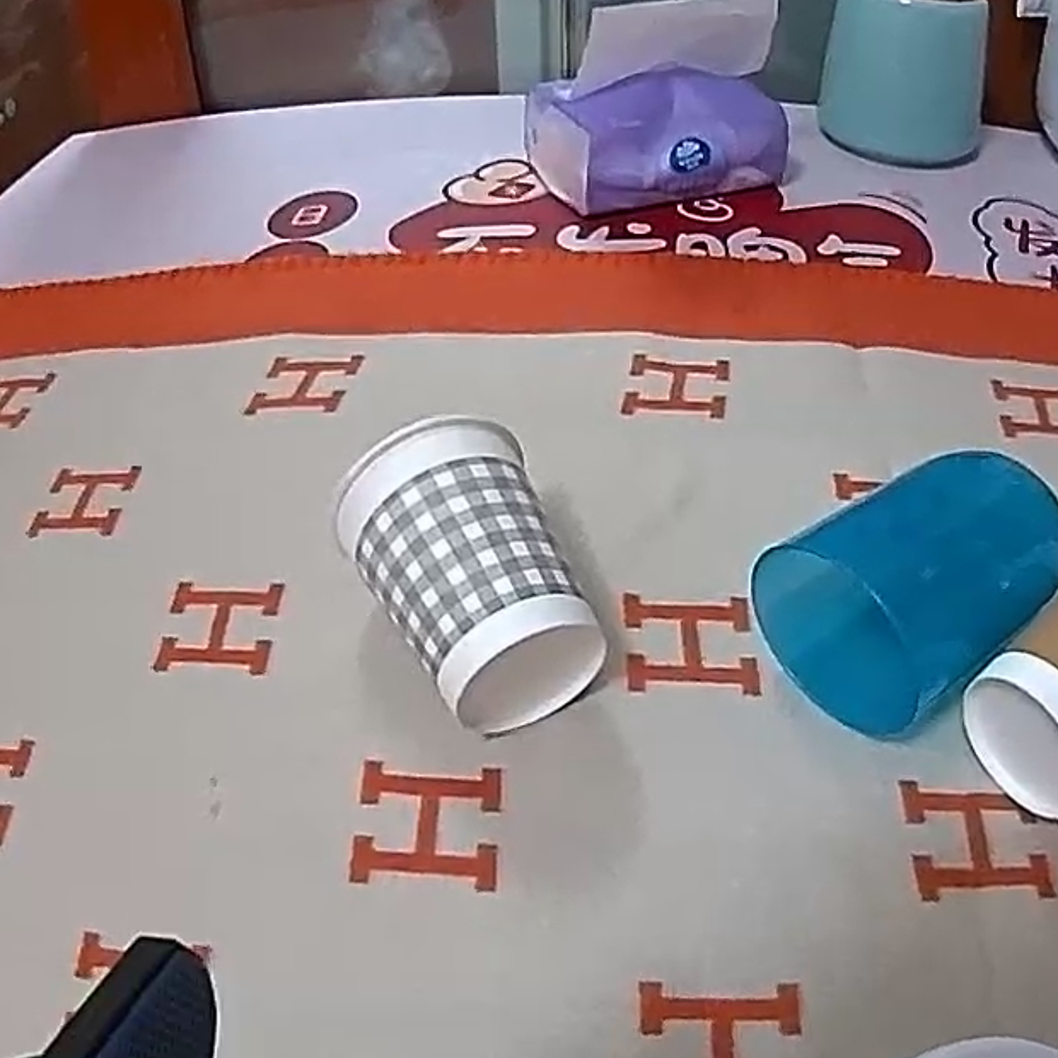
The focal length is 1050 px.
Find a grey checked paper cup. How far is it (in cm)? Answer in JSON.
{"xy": [473, 574], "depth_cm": 30.8}
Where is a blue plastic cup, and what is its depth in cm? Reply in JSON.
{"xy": [913, 591], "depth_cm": 30.9}
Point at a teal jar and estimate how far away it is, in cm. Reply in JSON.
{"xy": [905, 58], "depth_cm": 57.4}
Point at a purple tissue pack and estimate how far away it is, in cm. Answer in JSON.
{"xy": [657, 139], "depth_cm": 54.7}
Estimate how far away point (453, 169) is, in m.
0.61
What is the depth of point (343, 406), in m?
0.45
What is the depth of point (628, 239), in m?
0.55
